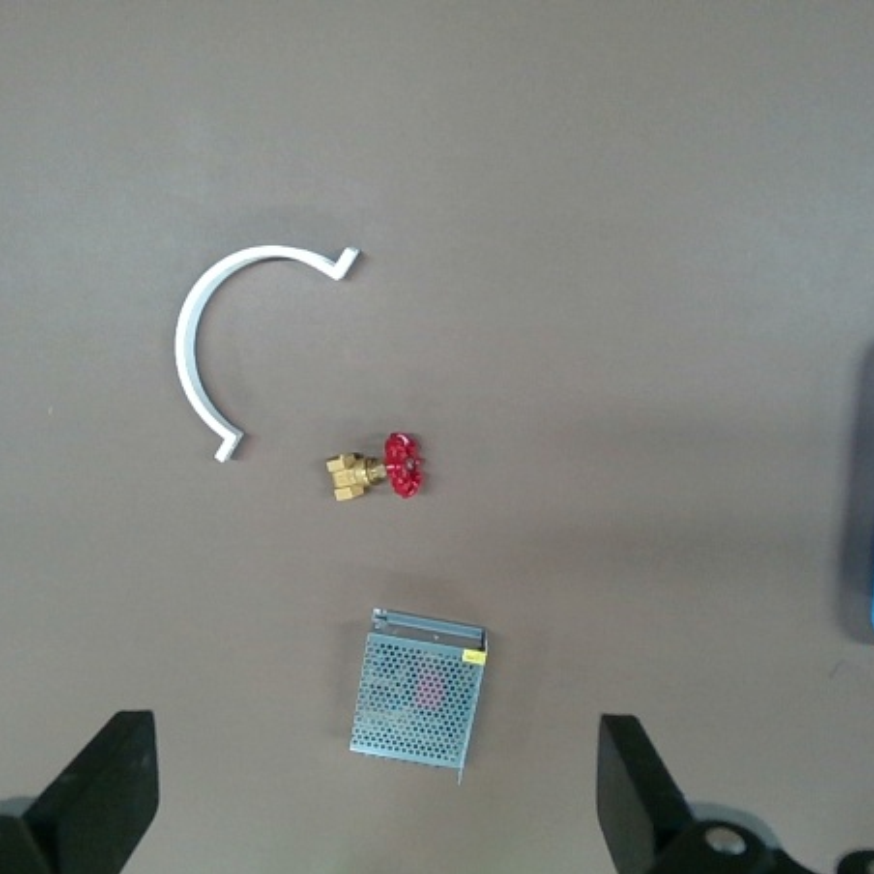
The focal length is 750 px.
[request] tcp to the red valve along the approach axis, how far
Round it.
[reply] Approximately 42 centimeters
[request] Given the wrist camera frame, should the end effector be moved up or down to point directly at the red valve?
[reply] Up
